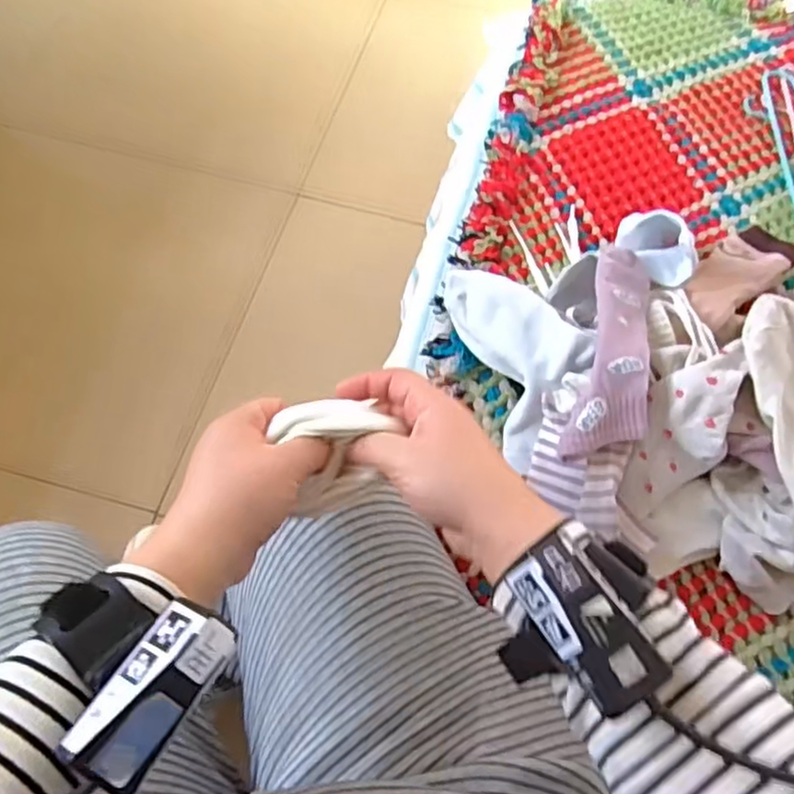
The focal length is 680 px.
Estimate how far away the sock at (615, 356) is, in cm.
51.6
